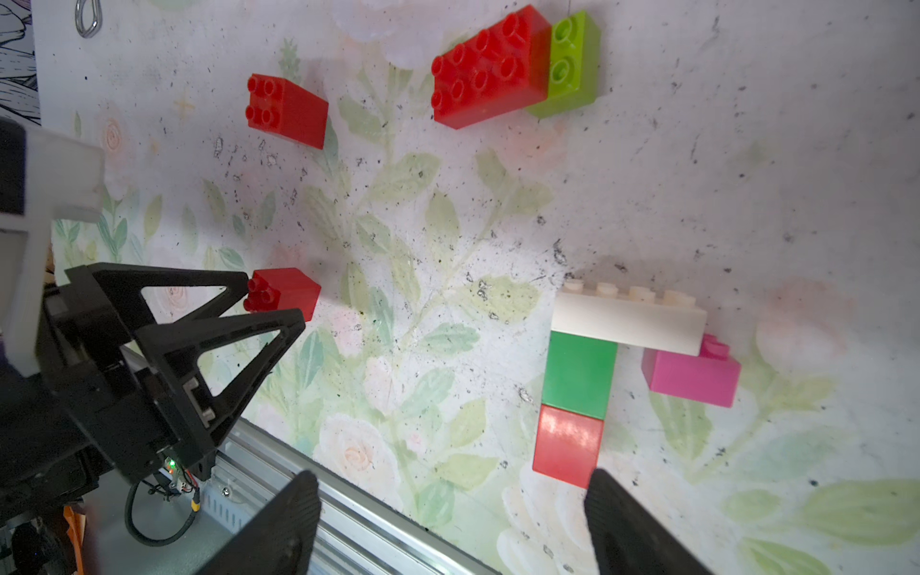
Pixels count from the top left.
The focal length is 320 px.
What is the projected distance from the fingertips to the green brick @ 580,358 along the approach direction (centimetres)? 7.1 cm
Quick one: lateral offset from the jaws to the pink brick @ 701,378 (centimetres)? 10.9 cm to the right
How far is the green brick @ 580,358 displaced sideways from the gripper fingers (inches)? 2.5 in to the right
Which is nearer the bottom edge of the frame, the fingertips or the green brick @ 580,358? the fingertips
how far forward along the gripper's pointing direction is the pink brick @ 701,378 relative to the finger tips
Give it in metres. 0.051 m
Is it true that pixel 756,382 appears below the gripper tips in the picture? no
